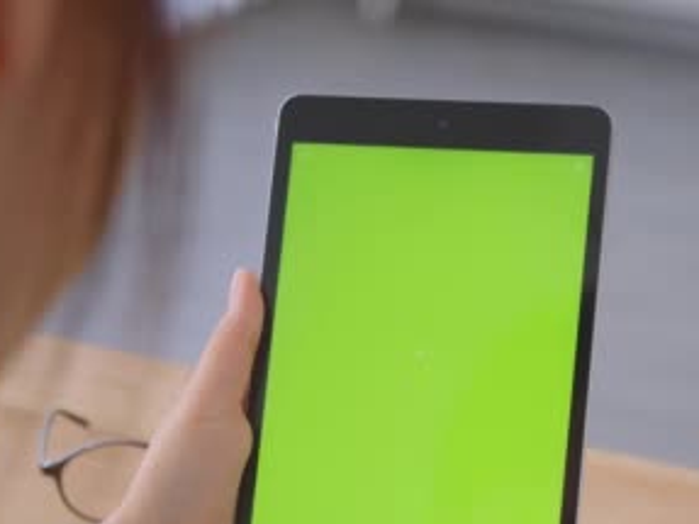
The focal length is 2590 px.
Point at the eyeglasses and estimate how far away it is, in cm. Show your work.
Position in the image: (88, 464)
Edges: (45, 417), (120, 503)
Apparent size = sqrt((120 - 45)**2 + (503 - 417)**2) = 114 px
True size ~ 5.2 cm
Distance from the camera = focal length * true size / apparent size = 2590 * 5.2 / 114 = 118.1 cm
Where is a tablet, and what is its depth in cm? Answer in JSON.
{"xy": [425, 357], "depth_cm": 104.0}
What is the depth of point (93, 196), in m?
0.757
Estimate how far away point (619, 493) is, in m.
1.179
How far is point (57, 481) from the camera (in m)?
1.163
